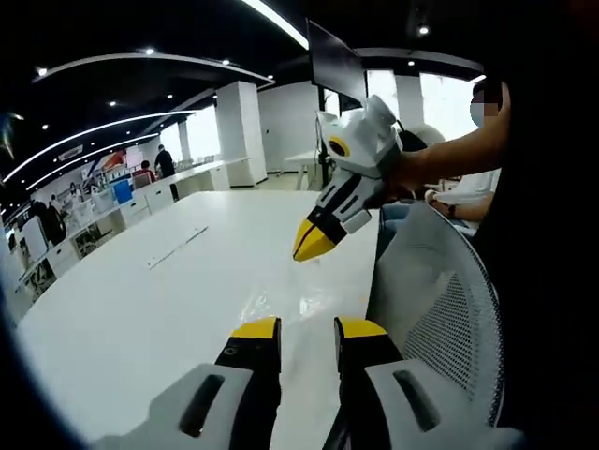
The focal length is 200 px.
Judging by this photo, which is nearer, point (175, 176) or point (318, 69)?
point (318, 69)

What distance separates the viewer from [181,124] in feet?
16.019

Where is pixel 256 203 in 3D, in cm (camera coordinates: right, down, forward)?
(-21.4, -9.8, 85.9)

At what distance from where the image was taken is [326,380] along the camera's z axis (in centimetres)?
20.3

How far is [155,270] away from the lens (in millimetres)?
441

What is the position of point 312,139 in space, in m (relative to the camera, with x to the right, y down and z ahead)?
(0.156, -2.057, 4.423)

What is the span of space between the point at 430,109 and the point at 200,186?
197.14 inches

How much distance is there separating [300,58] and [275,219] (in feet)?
13.756

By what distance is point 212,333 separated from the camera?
0.909 feet

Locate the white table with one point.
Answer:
(140, 309)

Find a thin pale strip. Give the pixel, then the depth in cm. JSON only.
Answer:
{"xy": [176, 248], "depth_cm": 54.7}

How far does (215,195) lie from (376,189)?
1.094 meters

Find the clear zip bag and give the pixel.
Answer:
(285,302)

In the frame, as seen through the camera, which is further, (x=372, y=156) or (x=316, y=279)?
(x=316, y=279)

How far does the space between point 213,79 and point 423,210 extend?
472.2 cm

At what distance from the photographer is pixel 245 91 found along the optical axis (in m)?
3.585

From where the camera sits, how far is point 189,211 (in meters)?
0.877

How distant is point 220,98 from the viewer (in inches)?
143.99

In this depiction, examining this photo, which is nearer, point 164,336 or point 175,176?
point 164,336

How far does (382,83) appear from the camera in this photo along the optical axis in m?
3.432
